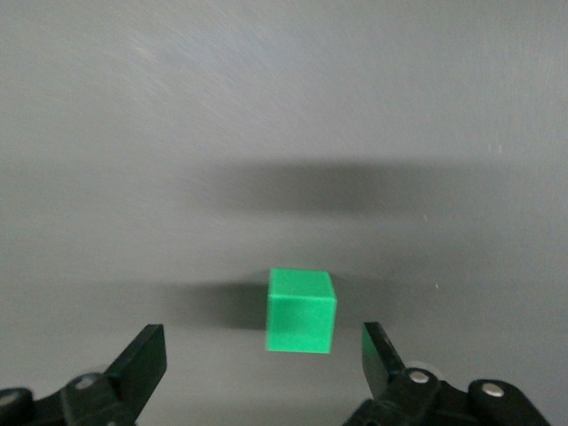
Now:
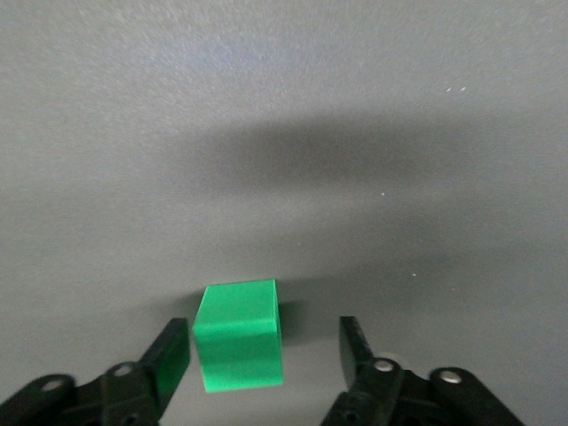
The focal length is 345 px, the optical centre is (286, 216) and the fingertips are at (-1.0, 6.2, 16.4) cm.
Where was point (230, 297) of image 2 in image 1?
[292, 278]
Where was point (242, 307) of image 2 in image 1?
[302, 286]
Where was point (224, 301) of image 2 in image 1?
[288, 280]
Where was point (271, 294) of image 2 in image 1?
[325, 281]
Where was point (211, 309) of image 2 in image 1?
[278, 284]
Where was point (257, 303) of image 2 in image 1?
[315, 285]
